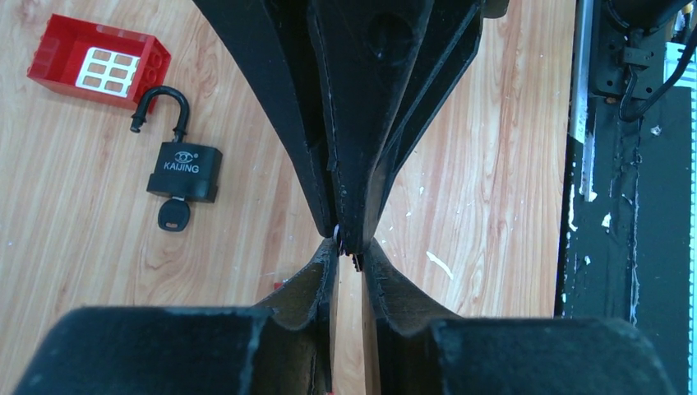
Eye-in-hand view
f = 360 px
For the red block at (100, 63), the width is 70 millimetres.
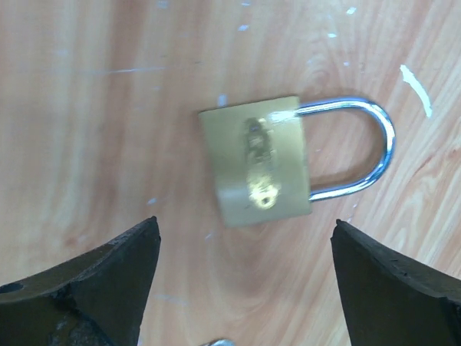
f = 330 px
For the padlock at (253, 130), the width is 58 millimetres.
